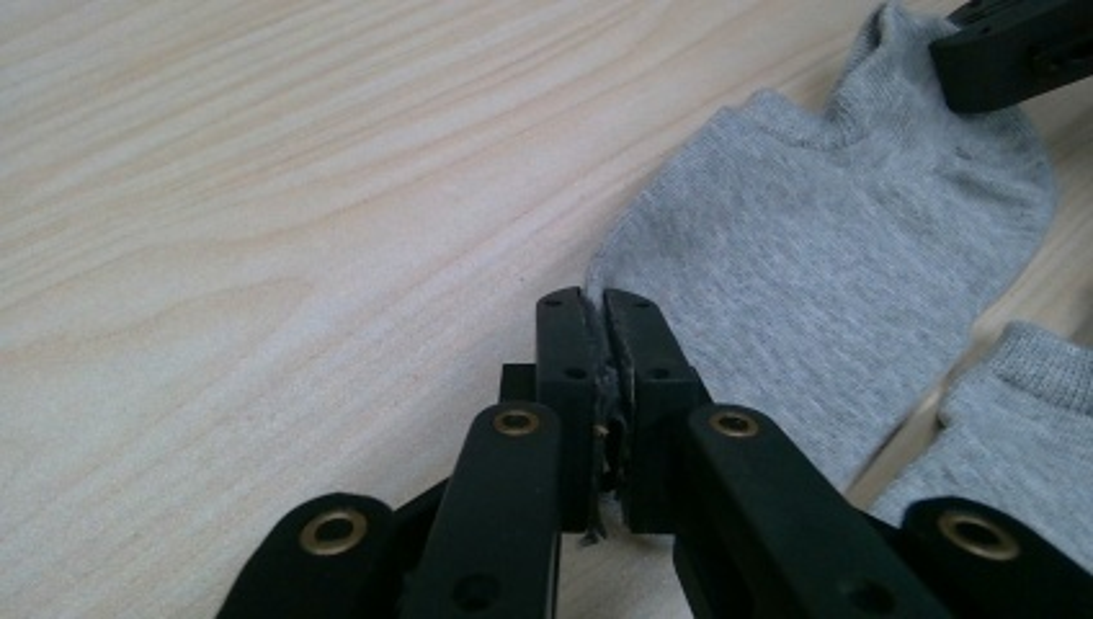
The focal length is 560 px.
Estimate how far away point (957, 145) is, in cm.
15.7
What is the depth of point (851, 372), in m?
0.108
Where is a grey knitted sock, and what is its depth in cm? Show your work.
Position in the image: (828, 233)
Endpoints: (717, 113), (968, 331)
Apparent size = sqrt((968 - 717)**2 + (331 - 113)**2) = 332 px
Actual size ~ 7.6 cm
Depth = focal length * actual size / apparent size = 560 * 7.6 / 332 = 12.8 cm
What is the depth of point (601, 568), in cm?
10.4
